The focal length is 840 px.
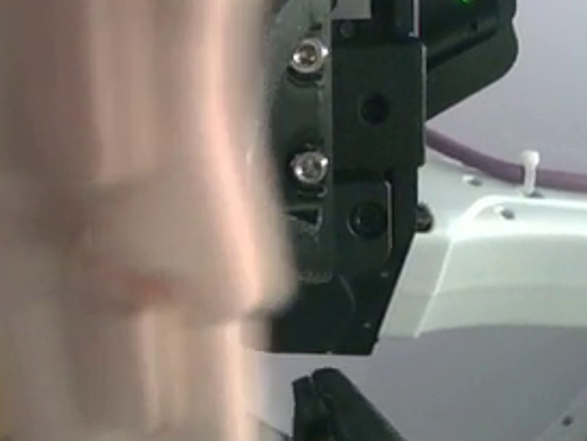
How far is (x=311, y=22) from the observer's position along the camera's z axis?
15.3cm

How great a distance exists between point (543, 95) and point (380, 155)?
0.530 m

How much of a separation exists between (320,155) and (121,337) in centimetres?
10.8

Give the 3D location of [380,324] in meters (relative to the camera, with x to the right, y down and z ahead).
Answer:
(0.029, 0.035, 0.303)

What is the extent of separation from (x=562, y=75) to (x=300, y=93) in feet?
1.824

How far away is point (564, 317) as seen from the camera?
1.172 ft

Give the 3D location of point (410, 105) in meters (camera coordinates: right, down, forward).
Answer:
(0.024, -0.024, 0.180)

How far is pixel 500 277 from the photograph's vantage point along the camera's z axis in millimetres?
335

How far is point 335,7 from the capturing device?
0.180m

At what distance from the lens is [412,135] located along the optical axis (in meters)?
0.181

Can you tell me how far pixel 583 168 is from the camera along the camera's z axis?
0.707 m

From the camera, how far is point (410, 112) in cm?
18.0

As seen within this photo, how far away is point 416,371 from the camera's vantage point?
2.667 feet

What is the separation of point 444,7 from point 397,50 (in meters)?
0.075

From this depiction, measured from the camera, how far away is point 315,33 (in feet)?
0.510

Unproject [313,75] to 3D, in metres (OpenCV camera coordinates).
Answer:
(0.004, -0.027, 0.158)
